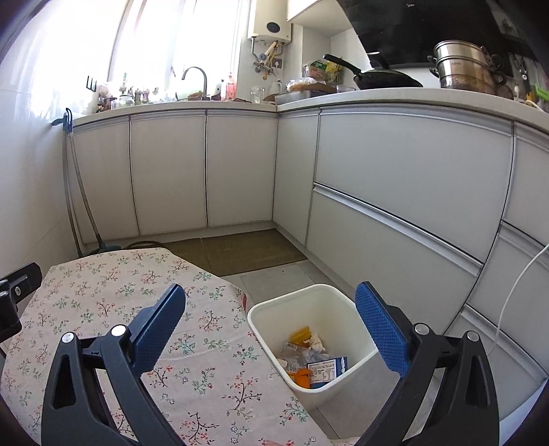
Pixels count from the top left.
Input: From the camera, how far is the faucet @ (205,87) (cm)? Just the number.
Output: 116.4
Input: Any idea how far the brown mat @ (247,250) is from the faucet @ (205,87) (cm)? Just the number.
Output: 112.3
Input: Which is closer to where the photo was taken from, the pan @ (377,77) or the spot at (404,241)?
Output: spot at (404,241)
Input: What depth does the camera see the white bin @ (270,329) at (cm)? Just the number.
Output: 44.2
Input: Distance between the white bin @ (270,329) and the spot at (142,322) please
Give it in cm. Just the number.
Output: 42.3
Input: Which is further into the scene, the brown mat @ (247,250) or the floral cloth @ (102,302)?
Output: brown mat
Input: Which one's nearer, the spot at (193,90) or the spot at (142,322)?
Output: spot at (142,322)
